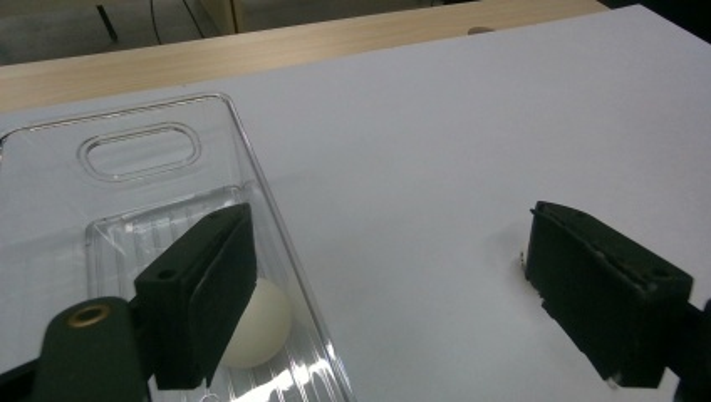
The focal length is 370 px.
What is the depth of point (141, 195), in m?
0.219
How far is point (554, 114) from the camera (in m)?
0.331
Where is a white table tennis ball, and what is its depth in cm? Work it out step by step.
Position in the image: (260, 335)
Endpoints: (245, 367), (280, 290)
Size in pixels = sqrt((280 - 245)**2 + (367 - 290)**2) = 85 px
True size ~ 3.8 cm
Distance from the camera = focal length * true size / size in pixels = 370 * 3.8 / 85 = 16.5 cm
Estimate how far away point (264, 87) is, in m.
0.307
